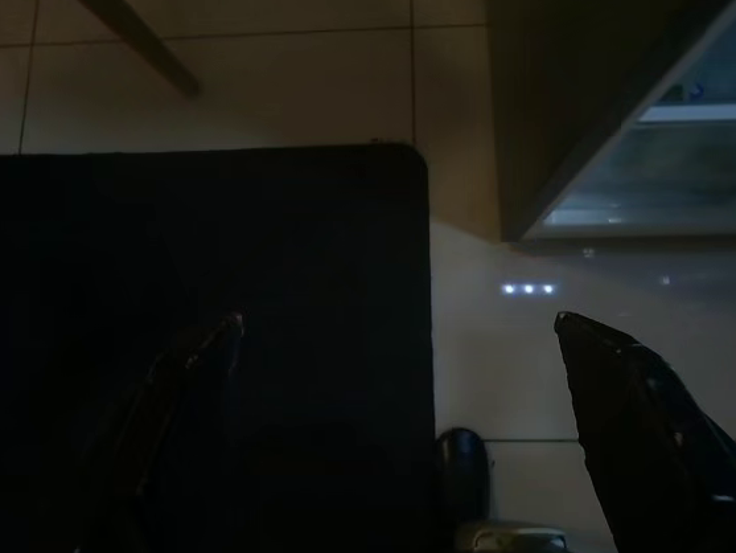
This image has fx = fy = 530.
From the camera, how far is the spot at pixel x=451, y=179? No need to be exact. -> Around 29 in.
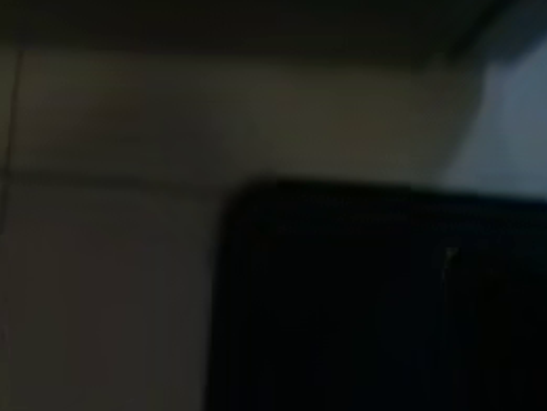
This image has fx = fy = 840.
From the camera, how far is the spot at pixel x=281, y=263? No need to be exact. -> Around 27 in.
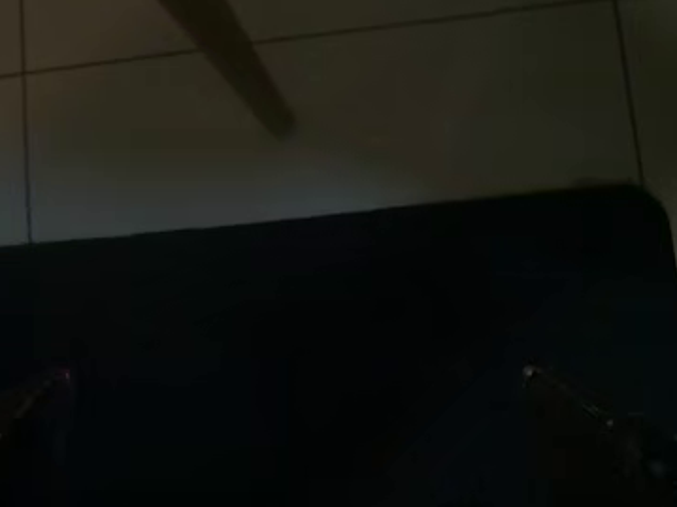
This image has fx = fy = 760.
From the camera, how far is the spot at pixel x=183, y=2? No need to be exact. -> Around 20 in.
